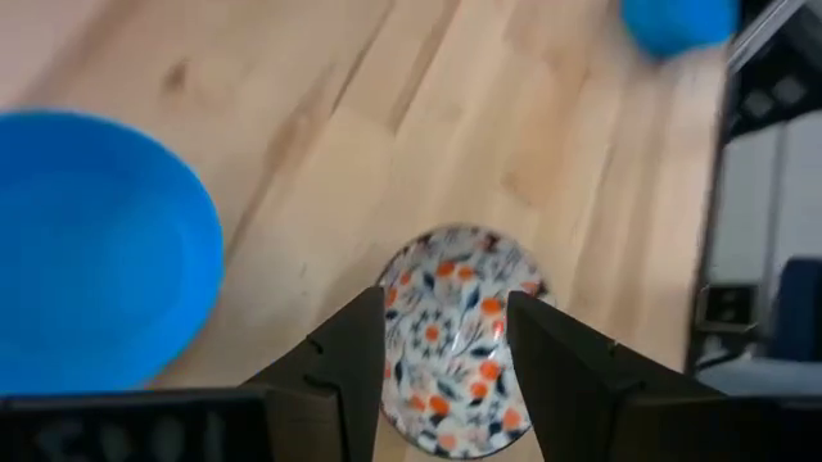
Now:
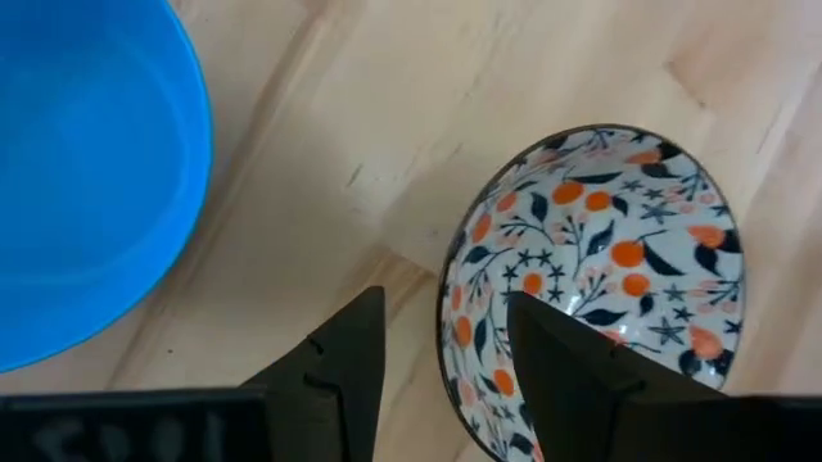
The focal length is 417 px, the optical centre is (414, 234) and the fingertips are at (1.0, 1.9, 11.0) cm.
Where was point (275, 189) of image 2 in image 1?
[249, 284]
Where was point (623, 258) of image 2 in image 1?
[489, 309]
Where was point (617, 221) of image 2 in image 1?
[480, 285]
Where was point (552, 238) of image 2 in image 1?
[441, 300]
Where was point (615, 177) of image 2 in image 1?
[471, 256]
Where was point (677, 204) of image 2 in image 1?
[509, 269]
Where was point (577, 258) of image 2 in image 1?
[459, 313]
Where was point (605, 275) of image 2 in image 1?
[480, 322]
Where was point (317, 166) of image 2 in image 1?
[277, 266]
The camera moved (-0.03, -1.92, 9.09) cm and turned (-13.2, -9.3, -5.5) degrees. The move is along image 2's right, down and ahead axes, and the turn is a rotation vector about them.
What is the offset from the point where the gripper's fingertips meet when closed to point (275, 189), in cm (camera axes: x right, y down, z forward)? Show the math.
Same point in image 1: (249, 284)
Lens distortion: small
Corrected for the turn = (249, 284) rotated by (13.2, 9.3, 5.5) degrees = (324, 175)
Parallax in x = 324 - 275 = 49 px
Pixels from centre = 324 - 414 = -90 px
Depth = (focal length · move right - pixels from centre · move ahead) / parallax = (417 · (-0.03) - (-90) · 9.09) / 49 = (-12.51 - (-818.1)) / 49 = 805.59 / 49 = 16.4 cm
Right of the camera = (x - centre x) · depth / focal length = (275 - 414) · 16.4 / 417 = -5.5 cm
Down from the camera = (y - centre y) · depth / focal length = (189 - 234) · 16.4 / 417 = -1.8 cm
From the fingertips = (right, down, depth) - fingertips = (-5.5, -1.8, 16.4) - (1.0, 1.9, 11.0) = (-6.5, -3.7, 5.4) cm
Is that point where the fingertips would close? no
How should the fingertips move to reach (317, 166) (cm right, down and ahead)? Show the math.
Same point in image 1: (277, 266)
Lens distortion: small
Corrected for the turn = (277, 266) rotated by (13.2, 9.3, 5.5) degrees = (350, 160)
Parallax in x = 350 - 317 = 33 px
Pixels from centre = 350 - 414 = -64 px
Depth = (focal length · move right - pixels from centre · move ahead) / parallax = (417 · (-0.03) - (-64) · 9.09) / 33 = (-12.51 - (-581.76)) / 33 = 569.25 / 33 = 17.2 cm
Right of the camera = (x - centre x) · depth / focal length = (317 - 414) · 17.2 / 417 = -4.0 cm
Down from the camera = (y - centre y) · depth / focal length = (166 - 234) · 17.2 / 417 = -2.8 cm
From the fingertips = (right, down, depth) - fingertips = (-4.0, -2.8, 17.2) - (1.0, 1.9, 11.0) = (-5.0, -4.7, 6.2) cm
Is that point where the fingertips would close? no
